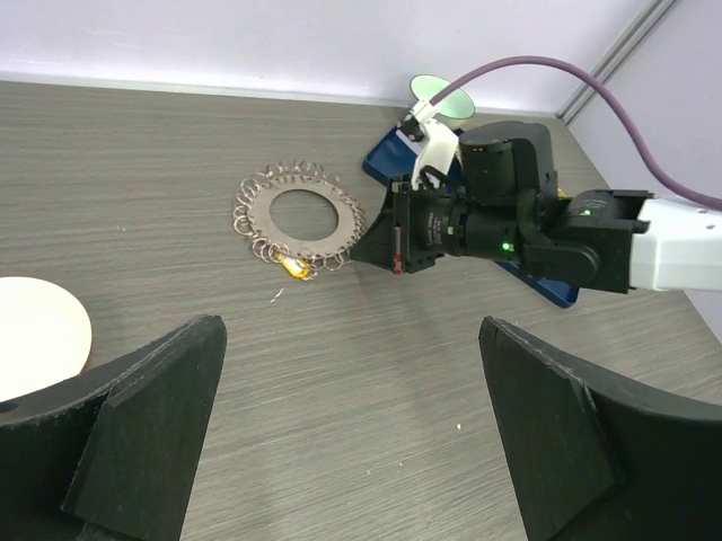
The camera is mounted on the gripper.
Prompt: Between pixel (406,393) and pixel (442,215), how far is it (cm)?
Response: 19.1 cm

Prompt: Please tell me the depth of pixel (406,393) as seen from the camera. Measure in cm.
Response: 46.7 cm

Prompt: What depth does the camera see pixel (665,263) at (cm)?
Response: 30.5 cm

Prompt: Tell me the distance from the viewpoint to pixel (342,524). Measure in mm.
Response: 380 mm

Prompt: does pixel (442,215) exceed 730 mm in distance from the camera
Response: No

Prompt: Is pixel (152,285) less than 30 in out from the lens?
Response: Yes

